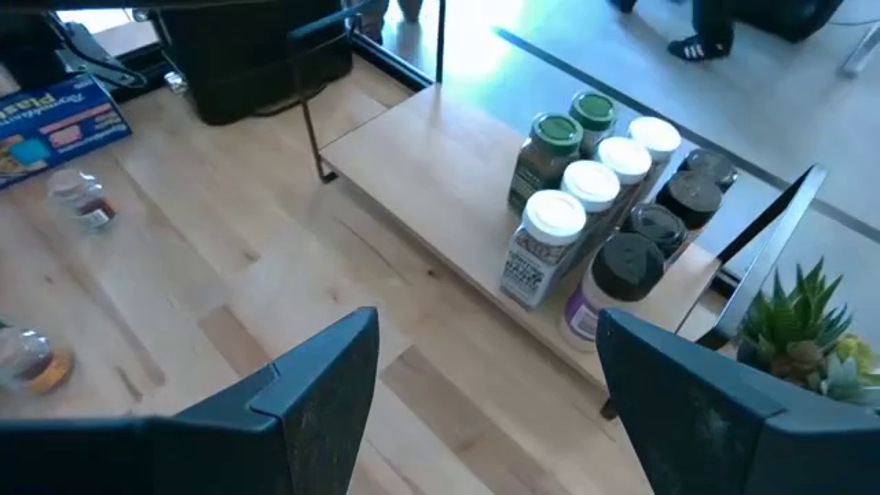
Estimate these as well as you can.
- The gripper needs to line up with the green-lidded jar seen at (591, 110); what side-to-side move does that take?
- right by 121 mm
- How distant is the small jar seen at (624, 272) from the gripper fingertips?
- 220 mm
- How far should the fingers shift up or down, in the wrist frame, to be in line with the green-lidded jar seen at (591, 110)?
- up by 32 mm
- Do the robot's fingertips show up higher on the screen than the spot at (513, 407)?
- yes
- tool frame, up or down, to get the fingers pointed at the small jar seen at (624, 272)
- down
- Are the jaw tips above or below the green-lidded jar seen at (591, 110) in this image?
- below
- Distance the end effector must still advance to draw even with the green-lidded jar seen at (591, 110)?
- 331 mm
